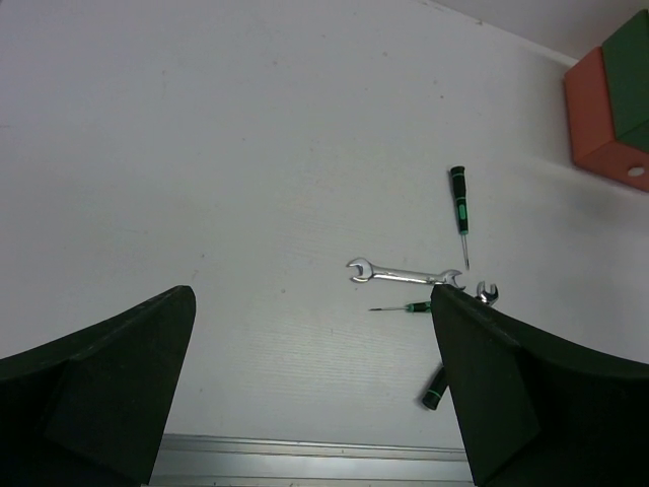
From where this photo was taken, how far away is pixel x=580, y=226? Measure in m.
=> 0.599m
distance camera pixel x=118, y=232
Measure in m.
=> 0.384m
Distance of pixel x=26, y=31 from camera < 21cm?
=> no
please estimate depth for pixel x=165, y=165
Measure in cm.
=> 42.1cm
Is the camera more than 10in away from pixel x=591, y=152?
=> yes
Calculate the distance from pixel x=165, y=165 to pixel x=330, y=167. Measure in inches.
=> 7.4in
